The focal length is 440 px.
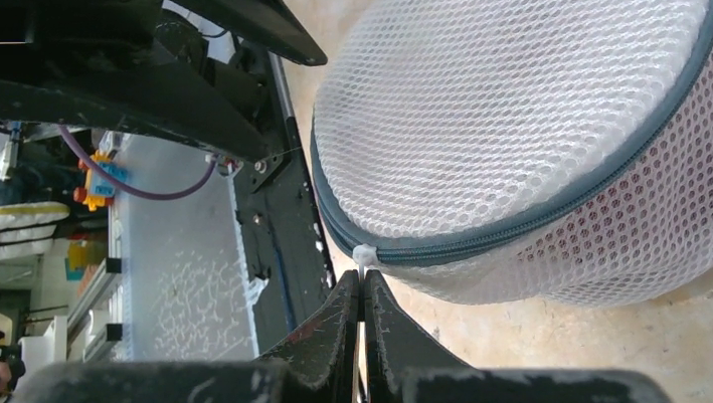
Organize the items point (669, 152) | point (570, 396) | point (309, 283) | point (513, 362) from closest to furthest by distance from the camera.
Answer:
point (570, 396), point (669, 152), point (513, 362), point (309, 283)

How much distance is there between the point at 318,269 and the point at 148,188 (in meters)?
0.488

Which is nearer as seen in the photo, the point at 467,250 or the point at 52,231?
the point at 467,250

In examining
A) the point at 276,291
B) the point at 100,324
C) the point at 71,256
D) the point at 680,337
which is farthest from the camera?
the point at 71,256

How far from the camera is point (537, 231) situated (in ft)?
0.390

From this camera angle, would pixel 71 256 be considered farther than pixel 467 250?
Yes

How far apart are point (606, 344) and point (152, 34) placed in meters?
0.256

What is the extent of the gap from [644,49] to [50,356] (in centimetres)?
110.1

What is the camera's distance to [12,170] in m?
2.491

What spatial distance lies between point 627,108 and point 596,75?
15mm

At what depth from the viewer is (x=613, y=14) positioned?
0.417 ft

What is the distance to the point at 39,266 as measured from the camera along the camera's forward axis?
163.01 inches

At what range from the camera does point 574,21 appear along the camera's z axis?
5.34 inches

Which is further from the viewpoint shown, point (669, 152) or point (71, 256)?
point (71, 256)

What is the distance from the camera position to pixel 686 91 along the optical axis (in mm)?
108

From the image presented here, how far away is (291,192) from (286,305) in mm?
106

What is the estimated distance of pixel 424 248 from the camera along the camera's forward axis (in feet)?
0.434

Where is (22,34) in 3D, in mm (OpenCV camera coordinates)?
(-120, -60, 163)

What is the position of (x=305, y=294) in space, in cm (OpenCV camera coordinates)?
(-4.5, 8.2, 38.1)

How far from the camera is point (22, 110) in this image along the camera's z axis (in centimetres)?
15.5

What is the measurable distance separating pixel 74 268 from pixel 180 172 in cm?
369.8

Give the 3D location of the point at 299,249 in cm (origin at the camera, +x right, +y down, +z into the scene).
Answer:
(-5.2, 4.4, 39.8)

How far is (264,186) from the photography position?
45.7 centimetres
